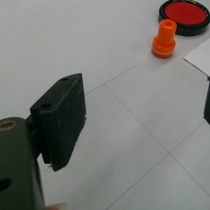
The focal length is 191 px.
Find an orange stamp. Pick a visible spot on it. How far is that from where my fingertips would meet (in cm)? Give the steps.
Where the fingertips would meet: at (141, 96), depth ≈ 10.8 cm
Orange stamp: at (164, 39), depth ≈ 20.1 cm
Forward = object depth - fingertip depth = 20.1 - 10.8 = 9.3 cm
Right of the fingertips ≈ 2.9 cm
Down from the fingertips ≈ -6.5 cm
Total distance = sqrt(forward^2 + right^2 + down^2) = sqrt(9.3^2 + 2.9^2 + (-6.5)^2) = 11.7 cm
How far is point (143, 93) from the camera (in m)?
0.187
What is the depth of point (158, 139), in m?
0.160
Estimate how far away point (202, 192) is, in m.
0.139
